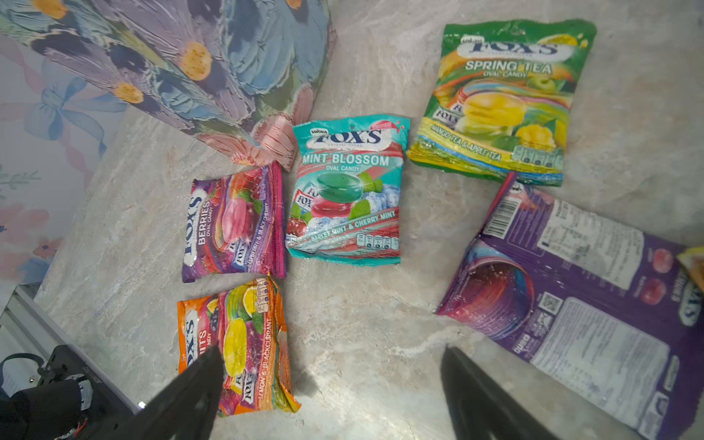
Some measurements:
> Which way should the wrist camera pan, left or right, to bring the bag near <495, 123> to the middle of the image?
Right
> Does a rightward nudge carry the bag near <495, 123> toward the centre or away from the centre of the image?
Away from the centre
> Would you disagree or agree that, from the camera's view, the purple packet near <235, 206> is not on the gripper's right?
Agree
